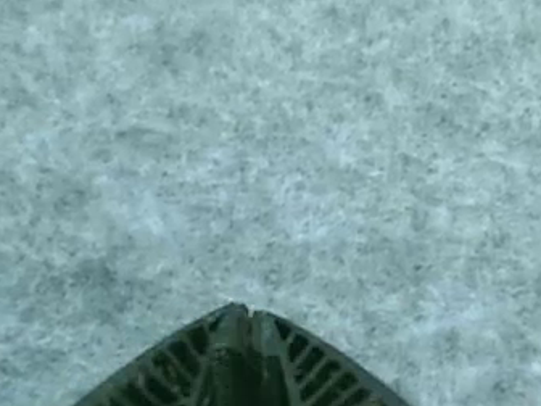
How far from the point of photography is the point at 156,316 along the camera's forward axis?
0.132 m

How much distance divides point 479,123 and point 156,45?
0.067 meters

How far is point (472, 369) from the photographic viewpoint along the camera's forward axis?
140 mm

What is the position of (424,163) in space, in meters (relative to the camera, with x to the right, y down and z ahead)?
(0.031, -0.008, 0.145)

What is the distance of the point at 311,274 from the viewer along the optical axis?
138 mm

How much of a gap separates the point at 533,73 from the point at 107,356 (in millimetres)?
103

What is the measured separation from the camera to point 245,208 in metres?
0.138

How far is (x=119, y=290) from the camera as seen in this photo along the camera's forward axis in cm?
13.2

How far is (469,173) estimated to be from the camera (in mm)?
146

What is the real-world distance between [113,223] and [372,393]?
58 millimetres

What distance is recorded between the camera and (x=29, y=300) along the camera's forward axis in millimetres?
129

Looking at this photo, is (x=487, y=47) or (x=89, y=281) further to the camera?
(x=487, y=47)

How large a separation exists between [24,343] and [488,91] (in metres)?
0.102

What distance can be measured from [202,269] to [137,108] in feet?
0.107

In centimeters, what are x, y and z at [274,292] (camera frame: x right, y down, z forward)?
(0.1, 1.7, 13.6)

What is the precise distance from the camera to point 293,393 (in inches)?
3.98

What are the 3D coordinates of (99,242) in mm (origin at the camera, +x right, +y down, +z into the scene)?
(-31, 7, 133)

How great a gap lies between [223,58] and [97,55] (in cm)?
2.4

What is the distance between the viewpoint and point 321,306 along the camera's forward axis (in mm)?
137
